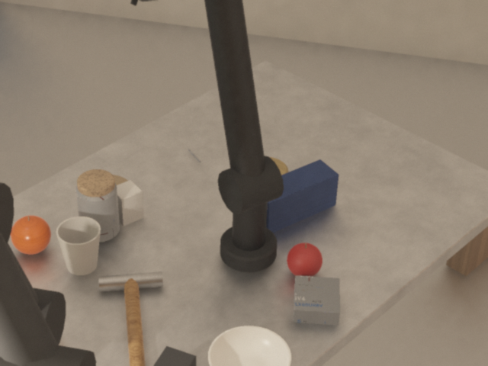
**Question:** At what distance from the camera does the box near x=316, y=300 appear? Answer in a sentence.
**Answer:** The distance from the camera to the box near x=316, y=300 is 1.72 m.

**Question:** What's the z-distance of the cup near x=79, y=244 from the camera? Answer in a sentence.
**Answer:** Measured from the camera, the cup near x=79, y=244 is 1.74 m away.

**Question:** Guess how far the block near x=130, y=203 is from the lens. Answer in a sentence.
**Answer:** Seen from the camera, the block near x=130, y=203 lies at a depth of 1.89 m.

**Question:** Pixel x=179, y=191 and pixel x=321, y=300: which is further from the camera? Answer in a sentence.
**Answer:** Measured from the camera, the farther of pixel x=179, y=191 and pixel x=321, y=300 is pixel x=179, y=191.

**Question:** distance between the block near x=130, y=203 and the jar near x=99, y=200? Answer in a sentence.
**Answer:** The actual distance between the block near x=130, y=203 and the jar near x=99, y=200 is close to 0.09 m.

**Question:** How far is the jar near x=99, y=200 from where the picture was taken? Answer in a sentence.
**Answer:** Measured from the camera, the jar near x=99, y=200 is 1.81 m away.

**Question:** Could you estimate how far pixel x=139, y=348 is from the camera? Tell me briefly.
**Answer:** The depth of pixel x=139, y=348 is 1.64 m.

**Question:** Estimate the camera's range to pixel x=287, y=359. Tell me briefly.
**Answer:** The camera sees pixel x=287, y=359 at a depth of 1.62 m.

